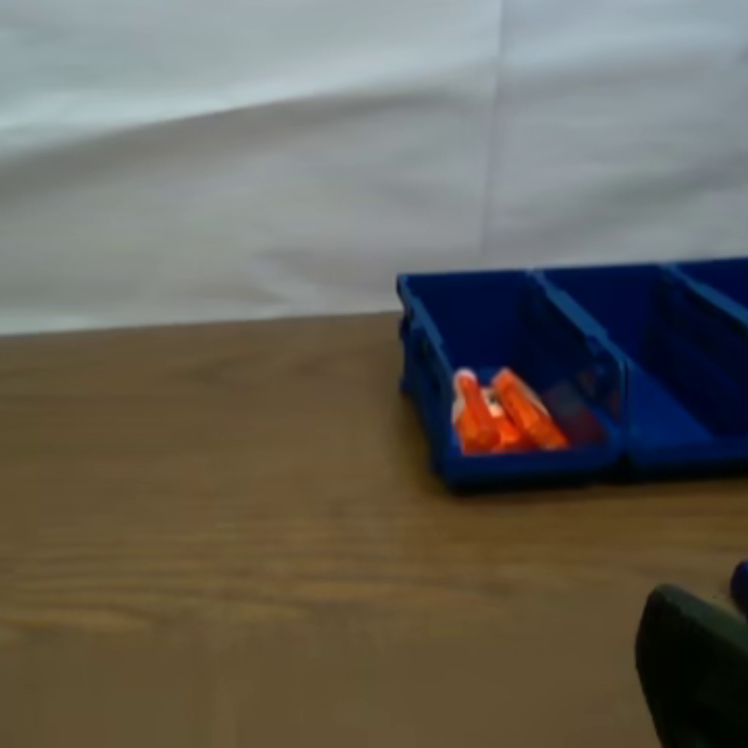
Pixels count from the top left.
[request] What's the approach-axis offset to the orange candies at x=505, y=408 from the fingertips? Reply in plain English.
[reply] Ignoring sideways offset, the orange candies at x=505, y=408 are ahead of the fingertips along the tool axis by 31.0 cm.
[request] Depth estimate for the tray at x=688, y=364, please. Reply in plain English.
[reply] The tray at x=688, y=364 lies at roughly 45.4 cm from the camera.
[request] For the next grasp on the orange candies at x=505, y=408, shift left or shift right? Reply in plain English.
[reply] With the gripper as reference, the orange candies at x=505, y=408 sit to the right.
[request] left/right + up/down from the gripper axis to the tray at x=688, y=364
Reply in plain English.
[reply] Aligning the claw with the tray at x=688, y=364 in the end effector's frame takes 24.1 cm to the right and 12.2 cm down.
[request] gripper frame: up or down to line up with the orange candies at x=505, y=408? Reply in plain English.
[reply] In the end effector's frame, the vertical direction toward the orange candies at x=505, y=408 is down.
